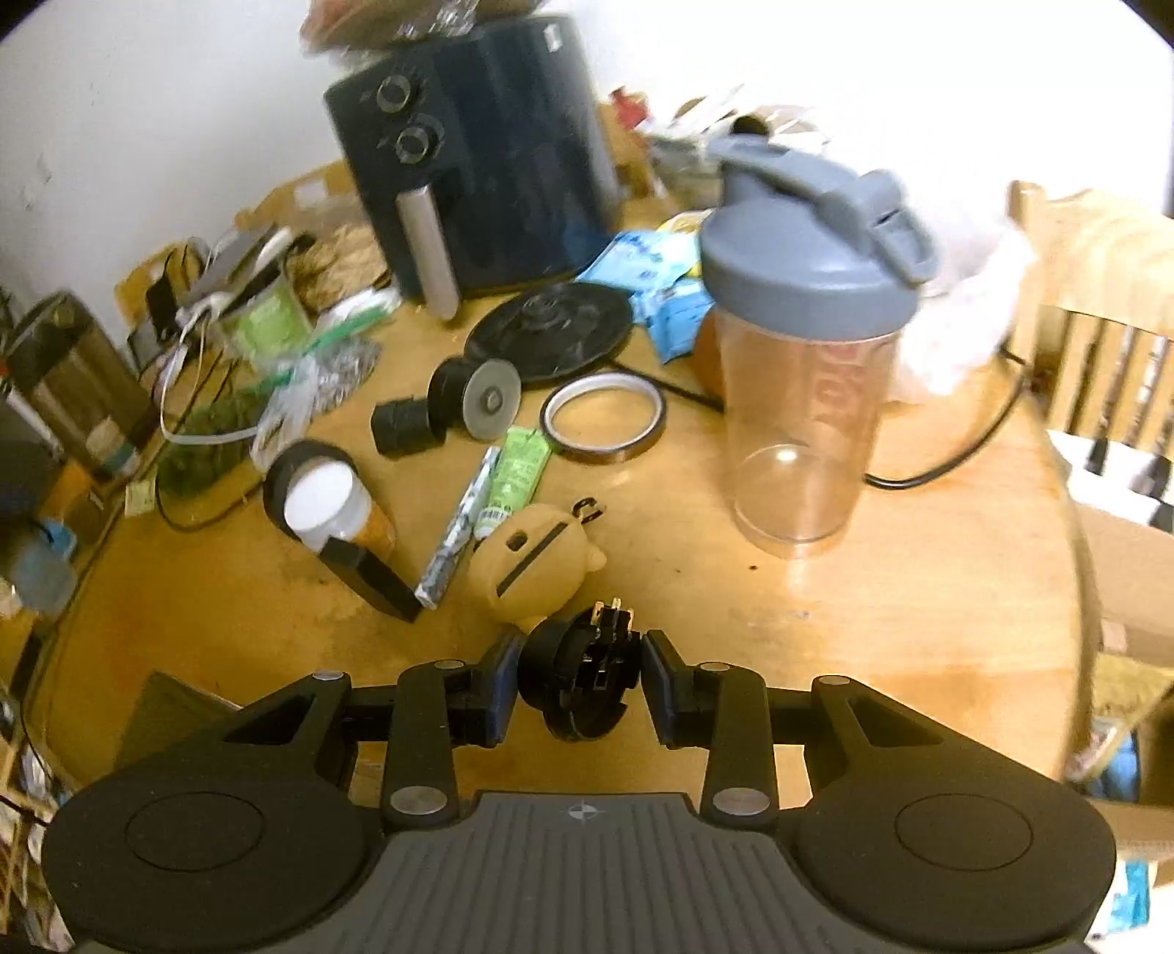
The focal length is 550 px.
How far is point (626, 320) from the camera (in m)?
0.416
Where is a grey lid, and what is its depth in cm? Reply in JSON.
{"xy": [801, 275], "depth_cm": 15.0}
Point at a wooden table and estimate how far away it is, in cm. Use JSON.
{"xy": [918, 588], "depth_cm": 25.4}
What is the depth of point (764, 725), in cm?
7.7
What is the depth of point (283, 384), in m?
0.467
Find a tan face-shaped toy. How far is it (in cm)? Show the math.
Location: (540, 562)
Endpoints: (483, 613), (579, 519)
Span in the image = sqrt((579 - 483)**2 + (613 - 519)**2) = 134 px
Physical span ~ 7.0 cm
Distance from the camera = focal length * physical span / span in the image = 550 * 7.0 / 134 = 28.7 cm
